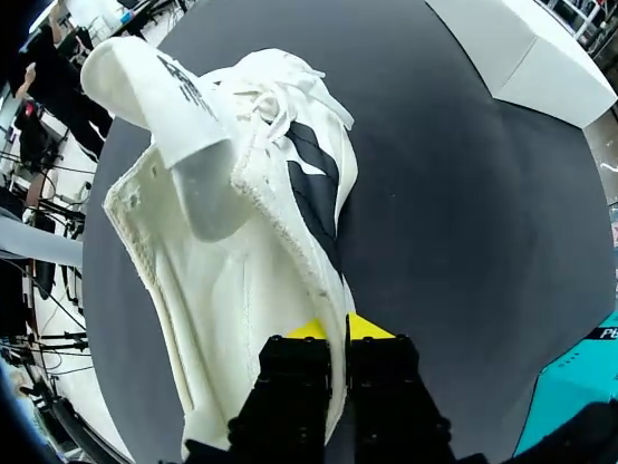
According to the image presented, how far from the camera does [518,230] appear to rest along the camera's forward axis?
0.619 feet

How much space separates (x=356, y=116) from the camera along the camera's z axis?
236mm

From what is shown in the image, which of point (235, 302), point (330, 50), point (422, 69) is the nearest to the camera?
point (235, 302)

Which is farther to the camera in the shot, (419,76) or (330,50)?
(330,50)

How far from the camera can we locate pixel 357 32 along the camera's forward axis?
273mm

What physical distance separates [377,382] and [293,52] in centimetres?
38.1

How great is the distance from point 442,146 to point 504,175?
0.299 feet

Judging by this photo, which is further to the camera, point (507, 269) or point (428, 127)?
point (428, 127)

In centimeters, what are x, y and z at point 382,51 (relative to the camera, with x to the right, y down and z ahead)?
(9.7, -26.6, 25.7)

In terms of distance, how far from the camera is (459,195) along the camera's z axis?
8.11 inches

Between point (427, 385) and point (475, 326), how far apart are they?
7.8cm

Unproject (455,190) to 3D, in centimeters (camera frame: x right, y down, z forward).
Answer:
(15.2, -4.4, 20.7)

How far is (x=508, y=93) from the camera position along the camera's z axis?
200mm

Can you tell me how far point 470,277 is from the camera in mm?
190

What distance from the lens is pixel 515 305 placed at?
0.571 feet

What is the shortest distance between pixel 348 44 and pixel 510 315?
0.424 meters

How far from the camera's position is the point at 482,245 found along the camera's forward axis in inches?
7.60
